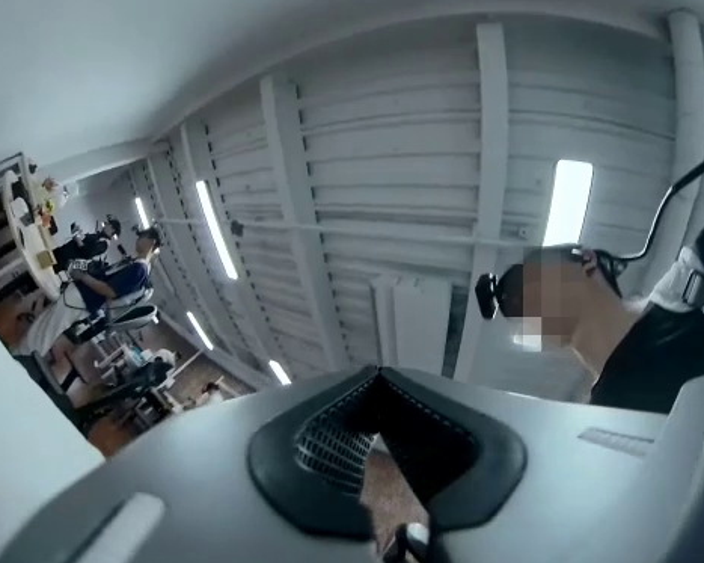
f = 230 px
<question>Please estimate how far the ceiling at 392,119 lies from the surface at 496,123. Report lengths in metres. Just the number.</question>
<answer>0.77</answer>
<question>Depth of the surface at 329,50 from the viewer? Report lengths in metres. Just the number.</question>
<answer>1.15</answer>
<question>Could you check which is nearer to the camera, the surface at 335,305 or the ceiling at 392,119?</question>
<answer>ceiling at 392,119</answer>
